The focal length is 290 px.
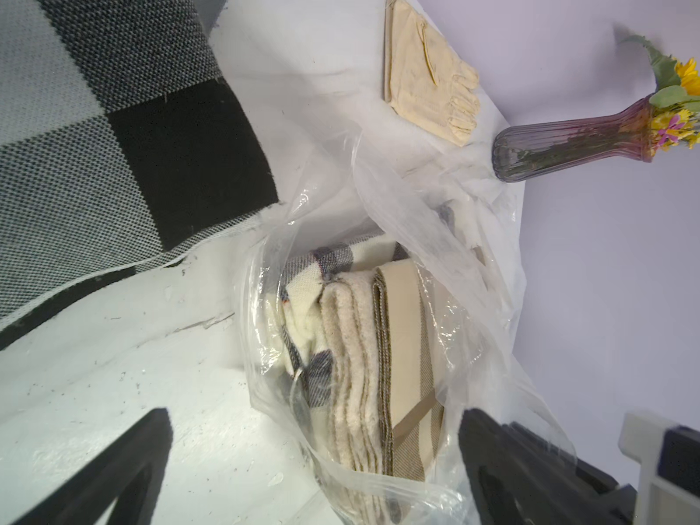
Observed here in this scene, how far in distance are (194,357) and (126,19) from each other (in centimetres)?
20.9

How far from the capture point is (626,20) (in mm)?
450

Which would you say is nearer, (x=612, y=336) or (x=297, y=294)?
(x=297, y=294)

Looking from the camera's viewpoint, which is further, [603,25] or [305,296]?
[603,25]

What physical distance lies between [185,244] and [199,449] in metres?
0.168

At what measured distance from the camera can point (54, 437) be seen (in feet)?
0.561

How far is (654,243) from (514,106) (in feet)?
1.263

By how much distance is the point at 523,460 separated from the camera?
0.253ft

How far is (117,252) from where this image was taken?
15.5 centimetres

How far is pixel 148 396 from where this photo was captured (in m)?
0.207

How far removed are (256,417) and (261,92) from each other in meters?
0.284

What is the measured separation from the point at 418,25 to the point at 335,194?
0.271m

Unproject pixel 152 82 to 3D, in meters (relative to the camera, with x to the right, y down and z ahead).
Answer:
(-0.104, -0.089, 0.143)

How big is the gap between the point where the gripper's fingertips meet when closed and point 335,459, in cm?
23.1

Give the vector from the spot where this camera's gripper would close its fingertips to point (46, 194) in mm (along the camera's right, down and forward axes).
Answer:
(-132, -79, 27)

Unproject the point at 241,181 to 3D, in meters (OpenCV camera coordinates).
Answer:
(-0.071, -0.049, 0.184)

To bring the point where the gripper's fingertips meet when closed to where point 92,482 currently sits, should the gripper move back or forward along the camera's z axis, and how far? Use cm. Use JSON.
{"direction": "back", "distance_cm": 3.7}

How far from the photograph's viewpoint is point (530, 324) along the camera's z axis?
79.3 centimetres

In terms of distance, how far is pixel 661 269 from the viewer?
645 mm

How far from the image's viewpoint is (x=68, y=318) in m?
0.174

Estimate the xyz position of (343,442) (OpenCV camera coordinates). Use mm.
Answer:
(-7, 158, 279)

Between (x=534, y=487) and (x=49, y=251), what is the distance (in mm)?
208

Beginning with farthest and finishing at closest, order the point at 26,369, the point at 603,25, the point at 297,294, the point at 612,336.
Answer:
the point at 612,336
the point at 603,25
the point at 297,294
the point at 26,369

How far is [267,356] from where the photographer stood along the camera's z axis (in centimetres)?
27.4

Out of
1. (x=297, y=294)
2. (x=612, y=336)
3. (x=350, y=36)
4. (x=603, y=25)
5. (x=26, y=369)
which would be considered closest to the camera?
(x=26, y=369)

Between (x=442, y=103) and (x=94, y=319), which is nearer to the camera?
(x=94, y=319)

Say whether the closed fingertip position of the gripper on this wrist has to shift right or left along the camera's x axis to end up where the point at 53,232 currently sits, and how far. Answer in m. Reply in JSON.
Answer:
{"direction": "left", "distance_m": 0.136}
